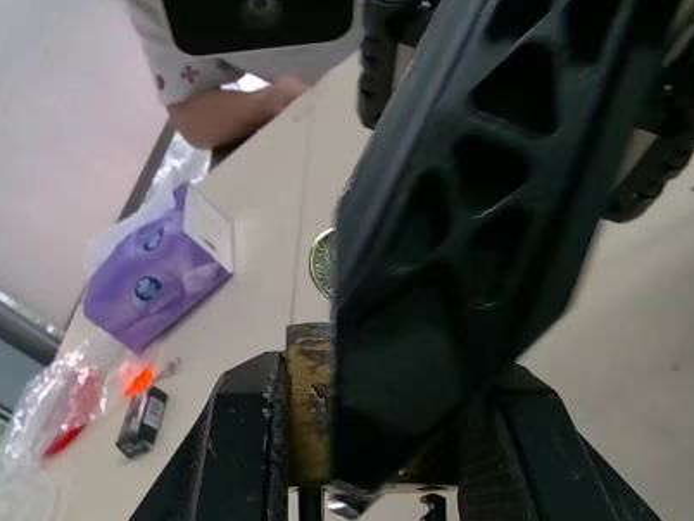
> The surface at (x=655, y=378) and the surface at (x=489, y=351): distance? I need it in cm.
About 19.0 centimeters.
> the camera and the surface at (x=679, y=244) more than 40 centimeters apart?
No.
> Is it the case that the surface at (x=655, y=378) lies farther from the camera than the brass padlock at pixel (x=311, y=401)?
Yes.
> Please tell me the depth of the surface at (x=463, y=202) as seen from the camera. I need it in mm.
About 73 millimeters.
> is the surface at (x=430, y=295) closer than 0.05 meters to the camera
No.
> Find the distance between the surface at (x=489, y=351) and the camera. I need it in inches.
About 2.9 inches.
